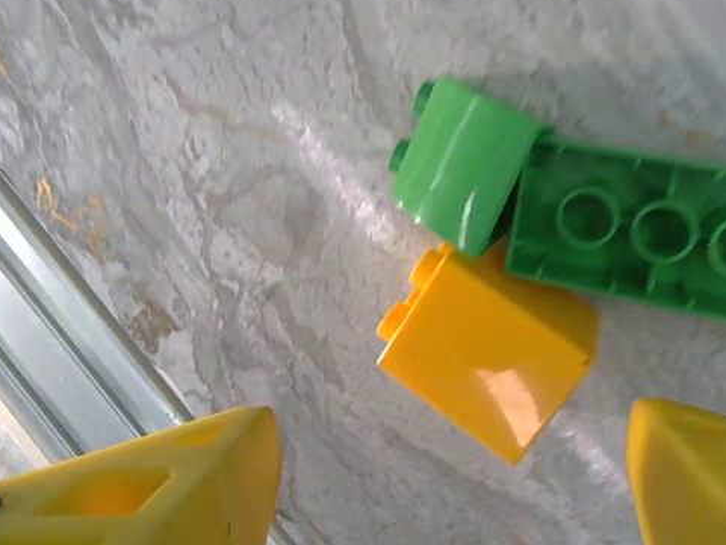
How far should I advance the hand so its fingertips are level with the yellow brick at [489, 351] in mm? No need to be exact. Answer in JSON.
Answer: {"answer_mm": 31}
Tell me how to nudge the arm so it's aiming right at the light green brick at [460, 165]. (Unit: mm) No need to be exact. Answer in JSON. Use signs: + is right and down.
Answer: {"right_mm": 2, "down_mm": -26}
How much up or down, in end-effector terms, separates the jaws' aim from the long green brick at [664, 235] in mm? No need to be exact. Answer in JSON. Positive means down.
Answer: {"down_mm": -12}
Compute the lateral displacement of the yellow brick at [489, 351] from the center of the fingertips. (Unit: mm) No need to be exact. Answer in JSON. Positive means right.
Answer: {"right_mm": 8}
